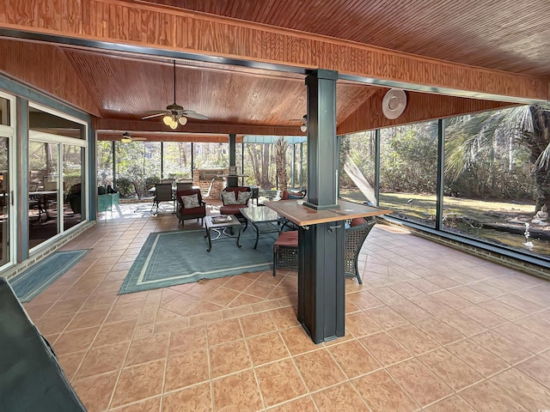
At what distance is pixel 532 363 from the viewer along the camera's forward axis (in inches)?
71.9

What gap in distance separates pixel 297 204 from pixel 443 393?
1.66 metres

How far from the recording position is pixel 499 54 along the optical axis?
2.36 meters

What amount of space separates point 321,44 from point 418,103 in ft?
11.4

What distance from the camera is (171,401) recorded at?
1538 mm

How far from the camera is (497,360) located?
1847mm

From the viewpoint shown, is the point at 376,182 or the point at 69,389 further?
the point at 376,182

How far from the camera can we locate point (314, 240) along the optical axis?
2.03 meters

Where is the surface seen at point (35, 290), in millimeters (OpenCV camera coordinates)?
(-2660, 941, 2848)

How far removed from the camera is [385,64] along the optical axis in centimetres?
225

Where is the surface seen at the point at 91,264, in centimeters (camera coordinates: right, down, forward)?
(-260, 84, 364)

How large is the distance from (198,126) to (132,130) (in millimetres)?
1703

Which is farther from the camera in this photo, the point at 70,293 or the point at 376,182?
the point at 376,182

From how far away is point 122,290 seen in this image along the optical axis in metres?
2.88

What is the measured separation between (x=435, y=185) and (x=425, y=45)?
3.36 meters

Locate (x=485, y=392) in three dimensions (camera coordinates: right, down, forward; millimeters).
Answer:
(1309, 1160, 1590)

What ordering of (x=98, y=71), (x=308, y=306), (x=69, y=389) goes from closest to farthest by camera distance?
(x=69, y=389)
(x=308, y=306)
(x=98, y=71)

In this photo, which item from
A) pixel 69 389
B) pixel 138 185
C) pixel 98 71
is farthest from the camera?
pixel 138 185

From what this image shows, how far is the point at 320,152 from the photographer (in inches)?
80.7

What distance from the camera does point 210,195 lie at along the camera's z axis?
11.6m

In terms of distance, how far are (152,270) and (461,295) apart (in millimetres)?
3725

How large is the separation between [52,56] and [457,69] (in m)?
5.31

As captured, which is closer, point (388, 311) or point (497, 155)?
point (388, 311)
